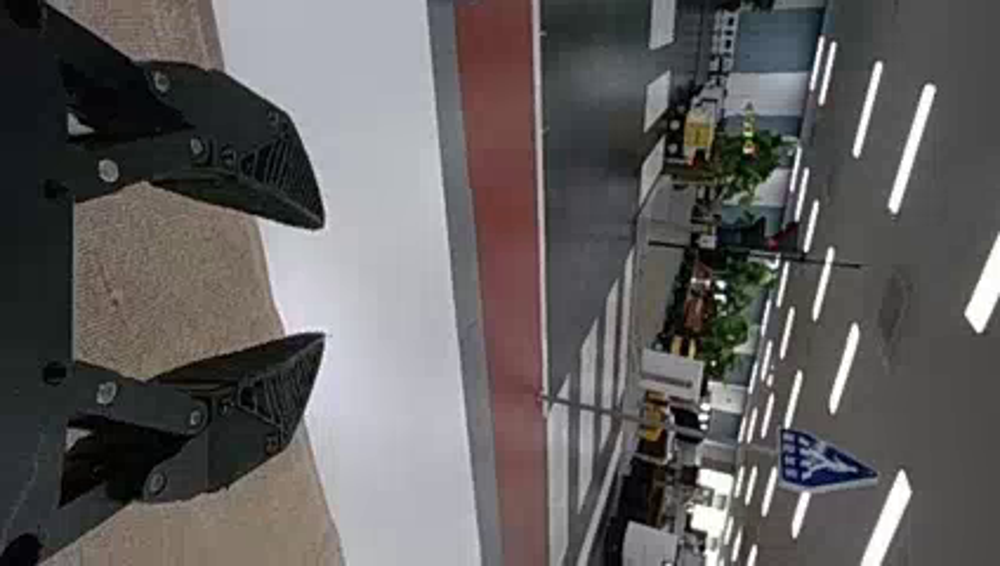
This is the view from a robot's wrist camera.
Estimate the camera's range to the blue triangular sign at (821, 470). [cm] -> That's 284.8 cm.
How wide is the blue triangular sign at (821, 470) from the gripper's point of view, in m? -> 0.434 m
